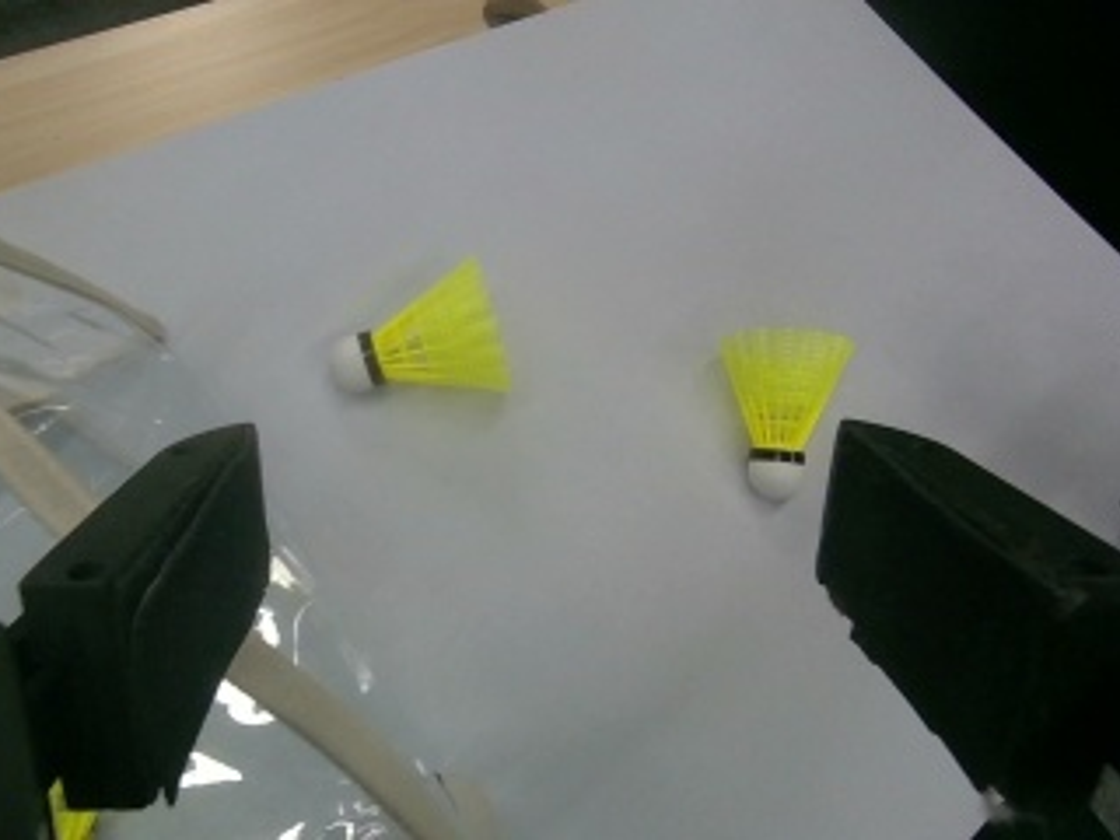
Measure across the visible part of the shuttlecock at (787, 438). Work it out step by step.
True size ≈ 8.3 cm
Edge pixels: (787, 330), (787, 498)
Size in pixels = 498 - 330 = 168 px
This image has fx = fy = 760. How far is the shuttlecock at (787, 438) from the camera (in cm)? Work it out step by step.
Distance from the camera = focal length * true size / size in pixels = 760 * 8.3 / 168 = 37.5 cm
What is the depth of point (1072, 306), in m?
0.48
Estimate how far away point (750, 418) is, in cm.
37.8
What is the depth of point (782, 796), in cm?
33.2
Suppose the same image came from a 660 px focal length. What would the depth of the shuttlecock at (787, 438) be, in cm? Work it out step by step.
Distance from the camera = focal length * true size / size in pixels = 660 * 8.3 / 168 = 32.6 cm
